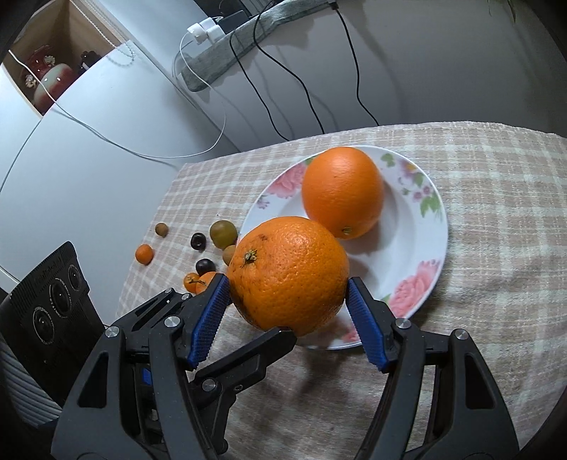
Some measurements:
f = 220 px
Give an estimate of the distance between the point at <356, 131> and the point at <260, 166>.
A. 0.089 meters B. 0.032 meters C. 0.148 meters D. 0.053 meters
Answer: C
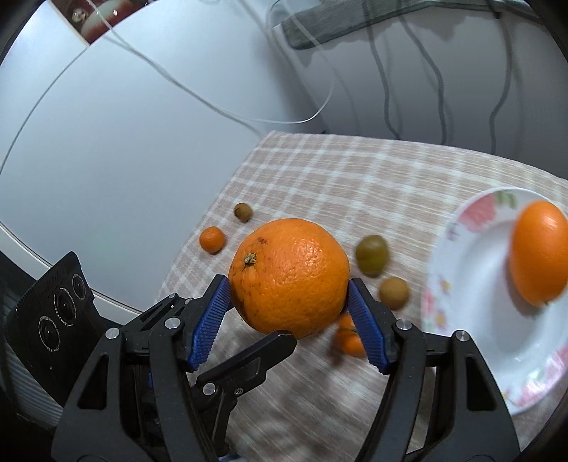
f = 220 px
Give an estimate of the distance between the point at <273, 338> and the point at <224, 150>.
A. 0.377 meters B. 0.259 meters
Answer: A
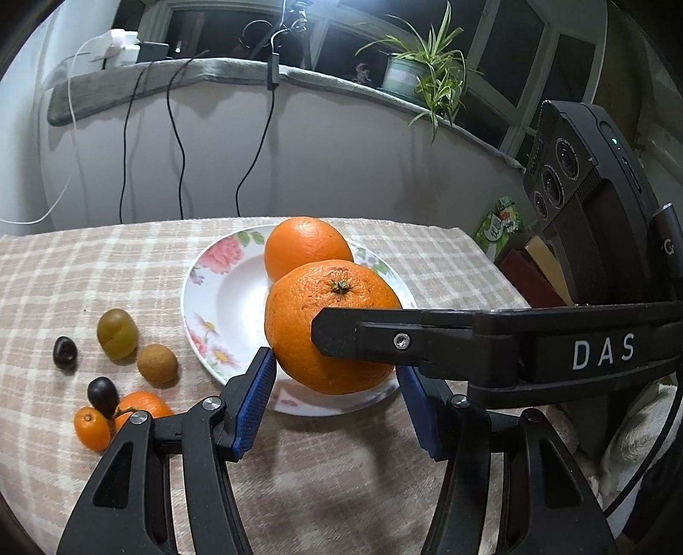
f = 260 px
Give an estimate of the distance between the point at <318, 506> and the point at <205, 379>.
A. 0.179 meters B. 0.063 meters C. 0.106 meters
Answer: C
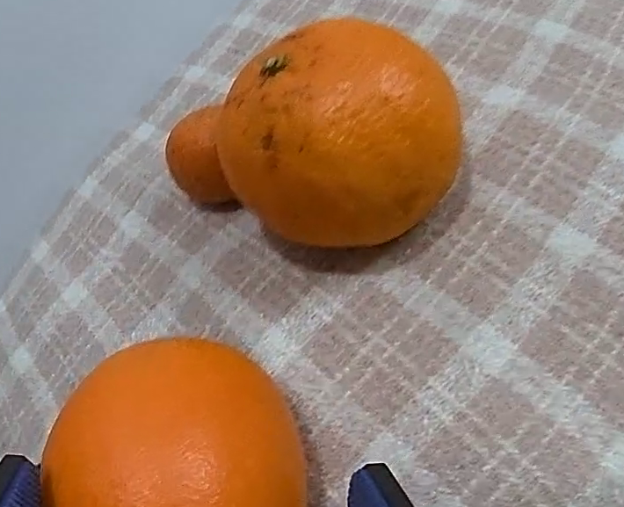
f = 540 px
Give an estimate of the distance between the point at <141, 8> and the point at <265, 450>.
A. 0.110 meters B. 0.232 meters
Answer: B
